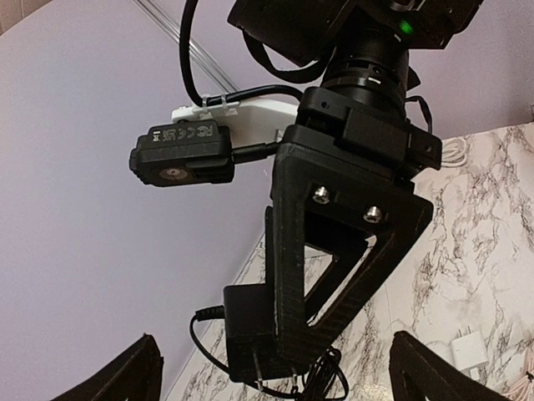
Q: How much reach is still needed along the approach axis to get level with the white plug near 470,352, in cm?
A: 8.9
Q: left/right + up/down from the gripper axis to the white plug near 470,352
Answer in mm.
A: 232 to the right, 172 down
